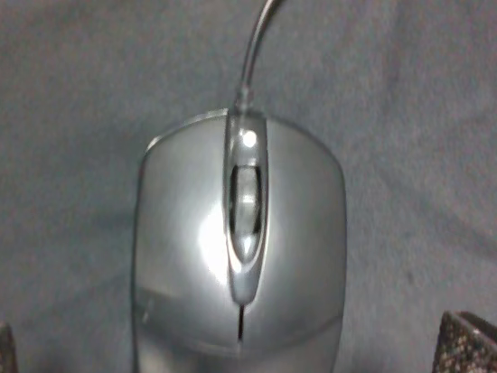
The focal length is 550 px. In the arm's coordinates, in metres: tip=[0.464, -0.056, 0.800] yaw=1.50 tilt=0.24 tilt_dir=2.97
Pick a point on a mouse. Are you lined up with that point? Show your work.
Mouse: at (239, 260)
Where the gripper would land: (214, 321)
Gap right in the image ≈ 0.007 m
Gap up in the image ≈ 0.016 m
Image right, in the arm's axes = (cos(yaw), sin(yaw)) = (cos(1.50), sin(1.50)) = (0.071, 0.997)
Image up, in the arm's axes = (-sin(yaw), cos(yaw)) = (-0.997, 0.071)
Move = gap right × image right + gap up × image up = 0.007 × (0.071, 0.997) + 0.016 × (-0.997, 0.071) = (-0.015, 0.008) m
Target = tip + move = (0.464, -0.056) + (-0.015, 0.008) = (0.449, -0.048) m
Distance to move = √((-0.015)² + 0.008²) = 0.017 m
Lined up (within 0.02 m)? 0.017 < 0.02, so yes
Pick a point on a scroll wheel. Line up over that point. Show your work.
Scroll wheel: at (245, 217)
Where the gripper would land: (214, 321)
Gap right in the image ≈ 0.008 m
Gap up in the image ≈ 0.027 m
Image right, in the arm's axes = (cos(yaw), sin(yaw)) = (cos(1.50), sin(1.50)) = (0.071, 0.997)
Image up, in the arm's axes = (-sin(yaw), cos(yaw)) = (-0.997, 0.071)
Move = gap right × image right + gap up × image up = 0.008 × (0.071, 0.997) + 0.027 × (-0.997, 0.071) = (-0.026, 0.010) m
Target = tip + move = (0.464, -0.056) + (-0.026, 0.010) = (0.438, -0.046) m
Distance to move = √((-0.026)² + 0.010²) = 0.028 m
Lined up to begin with (within 0.02 m)? 0.028 ≥ 0.02, so no
